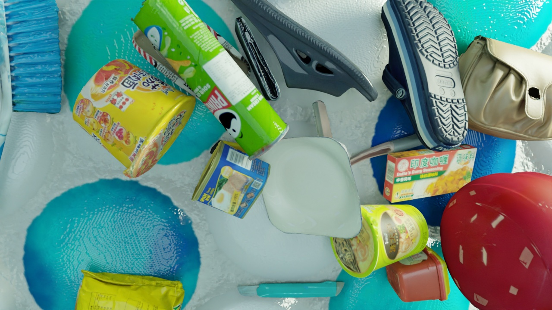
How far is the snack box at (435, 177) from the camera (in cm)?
64.6
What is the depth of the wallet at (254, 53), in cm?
56.6
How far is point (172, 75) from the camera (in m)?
0.524
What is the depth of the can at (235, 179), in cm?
58.9
